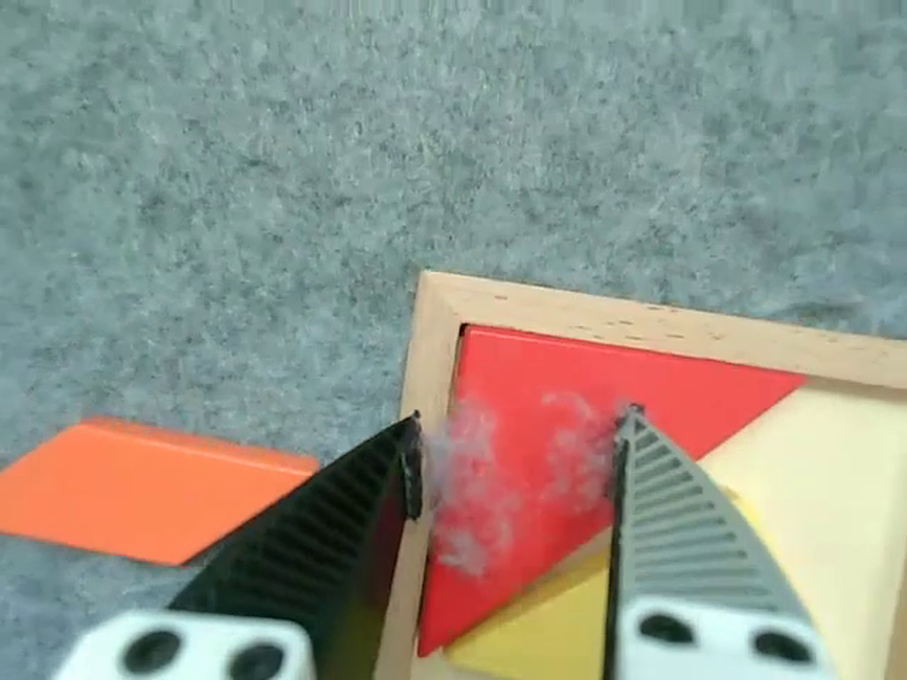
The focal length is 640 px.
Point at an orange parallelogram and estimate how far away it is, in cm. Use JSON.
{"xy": [143, 475], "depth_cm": 12.8}
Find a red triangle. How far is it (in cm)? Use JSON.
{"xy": [610, 404], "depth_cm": 13.0}
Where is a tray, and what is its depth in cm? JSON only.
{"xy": [437, 347], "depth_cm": 13.4}
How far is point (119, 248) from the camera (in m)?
0.136
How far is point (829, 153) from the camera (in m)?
0.137
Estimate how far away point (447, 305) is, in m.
0.133
